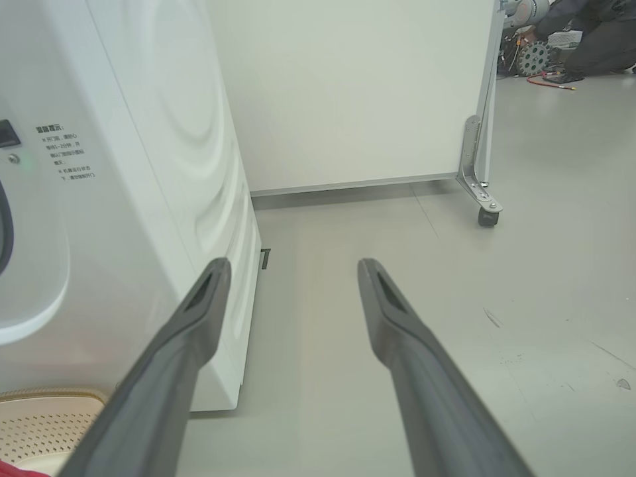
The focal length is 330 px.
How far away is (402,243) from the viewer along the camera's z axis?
0.851m

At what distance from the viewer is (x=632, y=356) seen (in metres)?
0.548

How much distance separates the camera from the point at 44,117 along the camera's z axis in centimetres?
22.2

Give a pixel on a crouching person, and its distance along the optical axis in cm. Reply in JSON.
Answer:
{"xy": [607, 34], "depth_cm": 218.1}

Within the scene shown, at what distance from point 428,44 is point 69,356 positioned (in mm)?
909

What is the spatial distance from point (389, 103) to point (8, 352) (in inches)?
34.86

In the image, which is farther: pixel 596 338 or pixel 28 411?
pixel 596 338

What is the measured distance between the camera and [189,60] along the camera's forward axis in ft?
1.488

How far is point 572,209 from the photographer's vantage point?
91.8cm

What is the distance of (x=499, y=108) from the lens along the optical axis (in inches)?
68.51

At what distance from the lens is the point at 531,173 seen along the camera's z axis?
3.645 feet

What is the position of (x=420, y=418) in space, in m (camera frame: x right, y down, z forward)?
(0.020, 0.036, 0.064)

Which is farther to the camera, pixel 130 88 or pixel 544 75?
pixel 544 75

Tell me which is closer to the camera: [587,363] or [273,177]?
[587,363]

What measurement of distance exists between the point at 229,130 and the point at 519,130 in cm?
130.7

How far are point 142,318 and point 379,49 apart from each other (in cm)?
75.0

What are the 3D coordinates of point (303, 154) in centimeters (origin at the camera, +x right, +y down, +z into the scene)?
(-4.2, -22.4, 89.5)

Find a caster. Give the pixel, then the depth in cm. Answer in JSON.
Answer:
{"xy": [487, 216], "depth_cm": 84.8}

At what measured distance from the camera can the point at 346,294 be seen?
713 mm
